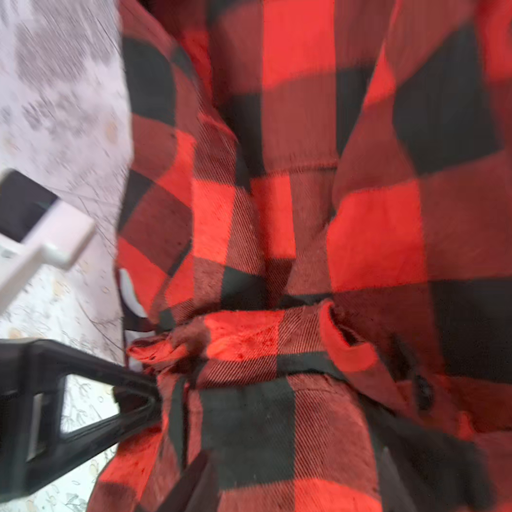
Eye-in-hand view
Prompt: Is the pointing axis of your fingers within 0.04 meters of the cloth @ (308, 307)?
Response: Yep

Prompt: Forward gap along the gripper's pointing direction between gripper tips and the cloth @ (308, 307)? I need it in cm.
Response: 5.4 centimeters

